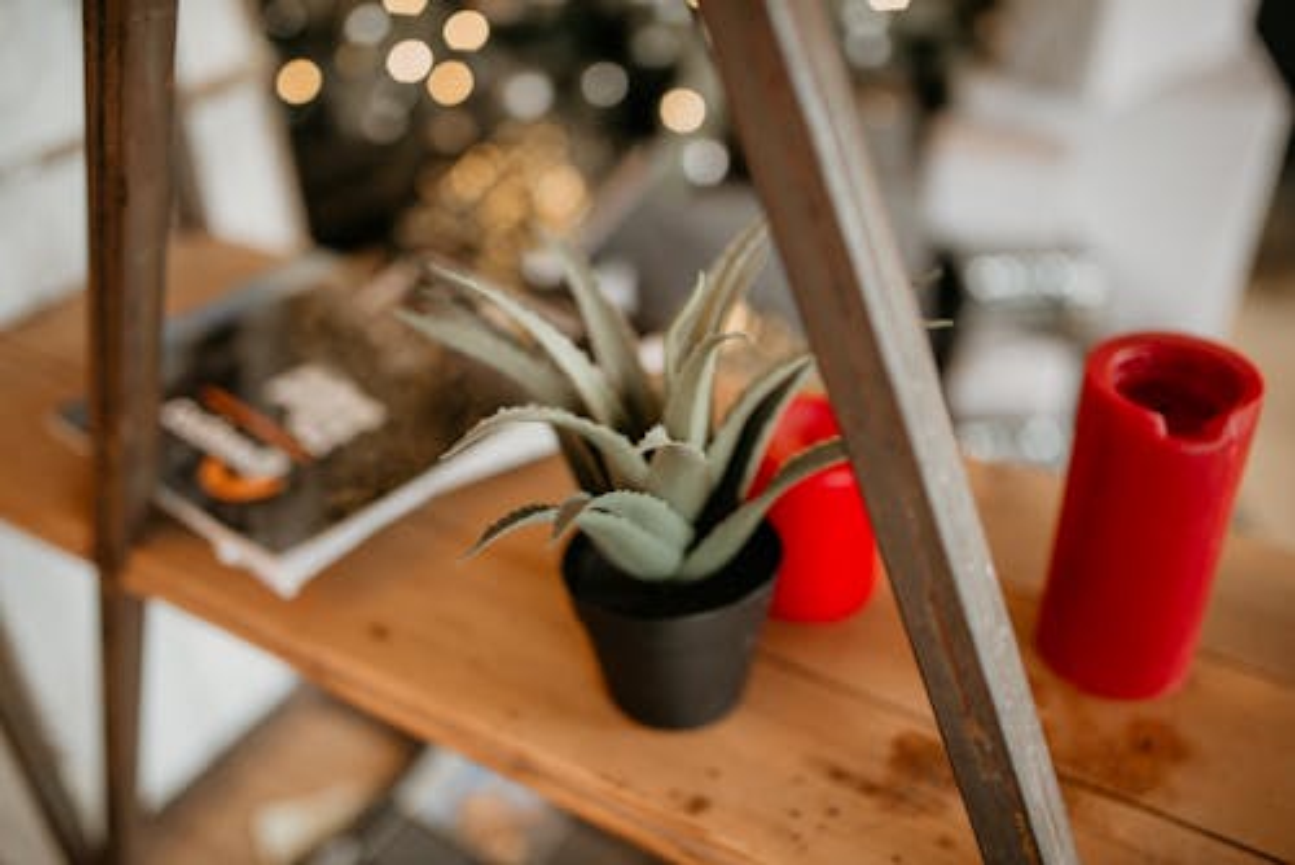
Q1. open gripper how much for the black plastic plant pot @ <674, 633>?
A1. 0.070 m

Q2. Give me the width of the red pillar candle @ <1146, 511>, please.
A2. I'd say 0.067 m.

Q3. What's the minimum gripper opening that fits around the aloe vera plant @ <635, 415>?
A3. Just about 0.169 m.

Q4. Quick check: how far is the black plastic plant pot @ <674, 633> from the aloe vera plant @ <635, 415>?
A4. My estimate is 0.101 m.

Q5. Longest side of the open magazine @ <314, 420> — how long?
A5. It's about 0.228 m long.

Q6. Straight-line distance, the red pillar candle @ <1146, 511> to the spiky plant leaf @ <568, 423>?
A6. Around 0.232 m.

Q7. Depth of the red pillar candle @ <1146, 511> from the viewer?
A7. The depth is 0.647 m.

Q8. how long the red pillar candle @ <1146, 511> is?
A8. It's about 0.150 m long.

